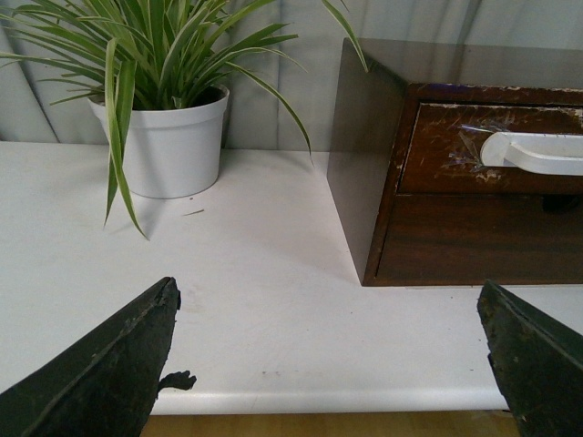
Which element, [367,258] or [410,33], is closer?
[367,258]

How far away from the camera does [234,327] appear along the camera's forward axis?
1.093 feet

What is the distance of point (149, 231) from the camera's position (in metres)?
0.451

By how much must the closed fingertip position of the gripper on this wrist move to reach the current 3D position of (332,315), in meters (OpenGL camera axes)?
(0.031, -0.067, -0.249)

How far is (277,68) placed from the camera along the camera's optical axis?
0.567m

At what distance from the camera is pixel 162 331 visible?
0.293 ft

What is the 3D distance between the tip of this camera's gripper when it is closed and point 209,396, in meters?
0.219

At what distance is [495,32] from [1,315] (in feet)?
2.352

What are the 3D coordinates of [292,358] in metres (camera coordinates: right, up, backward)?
(0.001, -0.114, -0.308)

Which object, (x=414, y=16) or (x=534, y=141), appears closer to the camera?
(x=534, y=141)

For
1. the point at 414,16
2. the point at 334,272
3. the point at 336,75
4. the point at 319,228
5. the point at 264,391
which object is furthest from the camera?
the point at 336,75

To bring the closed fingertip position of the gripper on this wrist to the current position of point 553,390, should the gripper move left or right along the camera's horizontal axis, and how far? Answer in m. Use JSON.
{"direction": "right", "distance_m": 0.045}

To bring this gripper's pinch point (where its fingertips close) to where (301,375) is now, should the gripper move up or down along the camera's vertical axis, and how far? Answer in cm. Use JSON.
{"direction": "down", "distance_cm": 10.2}

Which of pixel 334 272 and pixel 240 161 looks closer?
pixel 334 272

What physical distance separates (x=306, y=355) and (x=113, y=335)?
25.9 cm

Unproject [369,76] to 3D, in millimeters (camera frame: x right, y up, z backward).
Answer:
(78, 146, -361)

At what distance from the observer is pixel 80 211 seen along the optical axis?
1.576ft

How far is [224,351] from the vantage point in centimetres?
31.0

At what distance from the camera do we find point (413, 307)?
0.366 m

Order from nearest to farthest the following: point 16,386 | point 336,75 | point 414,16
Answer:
point 16,386, point 414,16, point 336,75

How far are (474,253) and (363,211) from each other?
0.117 m

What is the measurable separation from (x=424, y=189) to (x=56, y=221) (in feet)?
1.437

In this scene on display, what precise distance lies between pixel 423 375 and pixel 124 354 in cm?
28.9

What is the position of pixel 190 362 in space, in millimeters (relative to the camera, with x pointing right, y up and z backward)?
(-83, -115, -299)

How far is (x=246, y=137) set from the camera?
65.1cm

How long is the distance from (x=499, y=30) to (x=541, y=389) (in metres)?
0.625

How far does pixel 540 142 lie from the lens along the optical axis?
29.1cm
